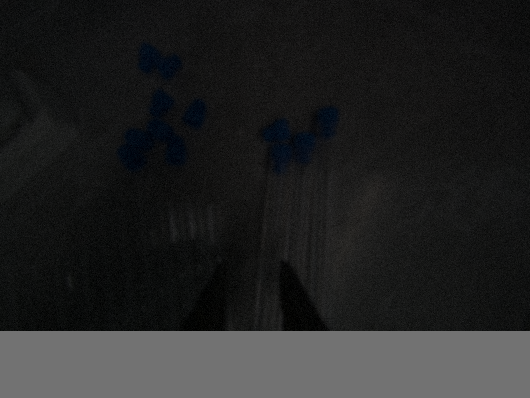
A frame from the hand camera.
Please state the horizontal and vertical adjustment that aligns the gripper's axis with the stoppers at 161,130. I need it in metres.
left 0.077 m, up 0.045 m
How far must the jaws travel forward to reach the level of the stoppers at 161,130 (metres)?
0.082 m
